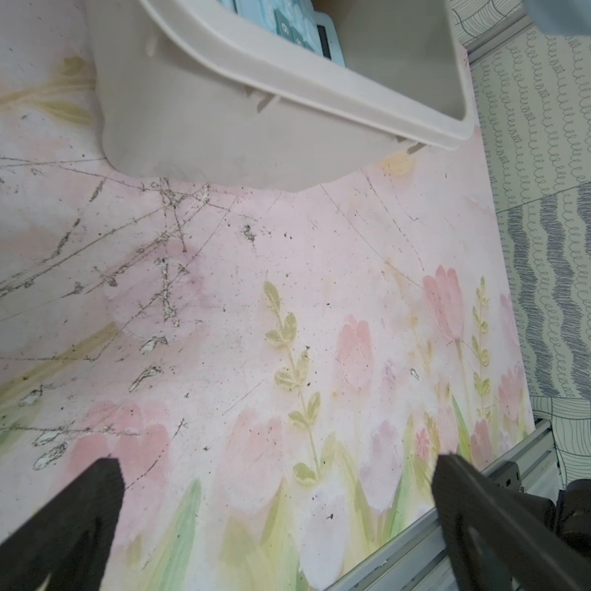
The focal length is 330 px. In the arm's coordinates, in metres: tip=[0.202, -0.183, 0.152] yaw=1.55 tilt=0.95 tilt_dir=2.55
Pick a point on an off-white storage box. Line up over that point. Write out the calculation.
Off-white storage box: pixel (226, 107)
Spot straight below the gripper: (141, 432)
Offset right in the image ≈ -0.011 m, ignoring height (the point only appears right of the landing spot because of the viewpoint)
Offset up in the image ≈ 0.132 m
Image right, in the arm's axes = (cos(yaw), sin(yaw)) = (cos(1.55), sin(1.55)) = (0.021, 1.000)
Image up, in the arm's axes = (-sin(yaw), cos(yaw)) = (-1.000, 0.021)
Move = offset right × image right + offset up × image up = -0.011 × (0.021, 1.000) + 0.132 × (-1.000, 0.021) = (-0.132, -0.008) m
Target = tip + move = (0.202, -0.183) + (-0.132, -0.008) = (0.070, -0.191) m
Length of the move = √((-0.132)² + (-0.008)²) = 0.132 m
Lined up already (within 0.02 m)? 0.132 ≥ 0.02, so no
